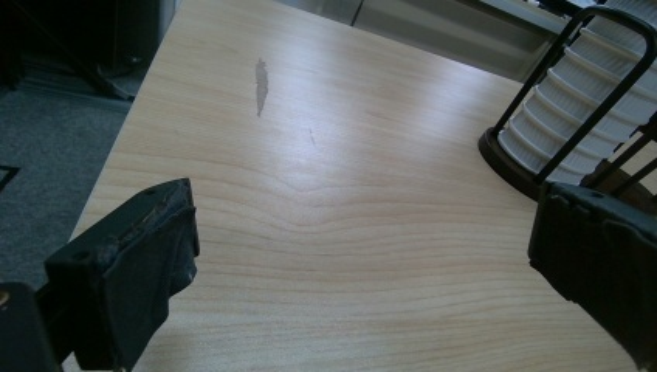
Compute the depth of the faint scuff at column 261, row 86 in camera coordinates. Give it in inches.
The depth is 10.1 inches.
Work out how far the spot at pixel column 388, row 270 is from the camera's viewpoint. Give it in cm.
Roughly 16.2 centimeters.
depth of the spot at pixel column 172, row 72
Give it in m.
Estimated at 0.228 meters.
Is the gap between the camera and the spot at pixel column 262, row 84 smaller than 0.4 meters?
yes
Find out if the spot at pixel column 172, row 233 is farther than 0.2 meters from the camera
no
